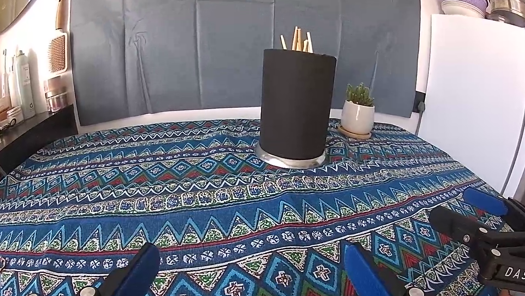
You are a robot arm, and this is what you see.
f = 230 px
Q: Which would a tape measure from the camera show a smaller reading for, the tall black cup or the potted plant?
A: The tall black cup
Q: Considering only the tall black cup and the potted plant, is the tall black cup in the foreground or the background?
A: The foreground
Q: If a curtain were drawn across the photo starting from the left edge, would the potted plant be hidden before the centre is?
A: No
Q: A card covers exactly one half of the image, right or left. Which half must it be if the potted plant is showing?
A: Left
